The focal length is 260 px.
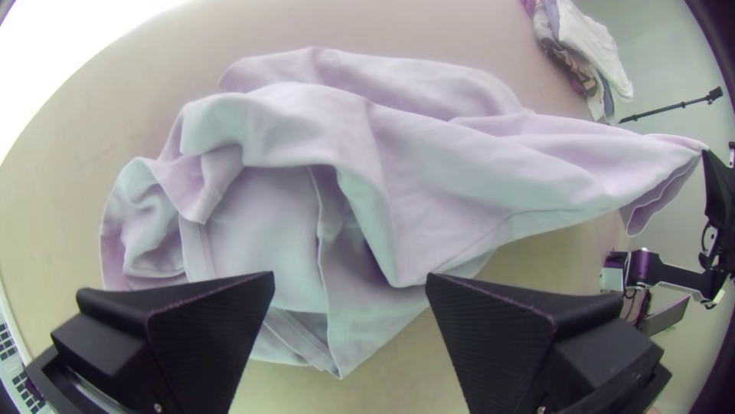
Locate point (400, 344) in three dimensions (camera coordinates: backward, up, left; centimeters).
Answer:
(-22.3, -12.4, -4.8)

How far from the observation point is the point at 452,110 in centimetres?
22.4

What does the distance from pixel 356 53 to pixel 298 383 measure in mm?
315

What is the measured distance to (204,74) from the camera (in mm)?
190

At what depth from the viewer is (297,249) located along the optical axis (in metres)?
0.124

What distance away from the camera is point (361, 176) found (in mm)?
112

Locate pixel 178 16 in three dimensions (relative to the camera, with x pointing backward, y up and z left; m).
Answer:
(-0.180, 0.211, 0.184)

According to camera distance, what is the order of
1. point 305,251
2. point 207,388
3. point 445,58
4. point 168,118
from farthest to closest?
point 445,58, point 168,118, point 305,251, point 207,388

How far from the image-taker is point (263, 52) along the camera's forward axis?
0.204 metres

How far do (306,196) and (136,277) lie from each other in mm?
173

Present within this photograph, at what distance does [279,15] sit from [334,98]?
0.174 metres

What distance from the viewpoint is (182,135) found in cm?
12.0

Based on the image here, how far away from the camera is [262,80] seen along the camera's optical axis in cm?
15.6

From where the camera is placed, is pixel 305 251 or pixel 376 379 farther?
pixel 376 379

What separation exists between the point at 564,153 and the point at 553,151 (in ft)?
0.040

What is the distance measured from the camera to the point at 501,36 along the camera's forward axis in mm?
292

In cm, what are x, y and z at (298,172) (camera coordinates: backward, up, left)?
(-12.7, 1.9, 2.5)

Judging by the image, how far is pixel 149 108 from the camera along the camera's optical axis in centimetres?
17.5

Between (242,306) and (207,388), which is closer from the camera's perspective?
(207,388)

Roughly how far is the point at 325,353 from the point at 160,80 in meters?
0.277

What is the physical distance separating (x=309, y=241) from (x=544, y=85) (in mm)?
451

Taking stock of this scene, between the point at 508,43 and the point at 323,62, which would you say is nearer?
the point at 323,62

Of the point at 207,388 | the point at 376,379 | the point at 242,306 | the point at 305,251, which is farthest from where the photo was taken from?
the point at 376,379
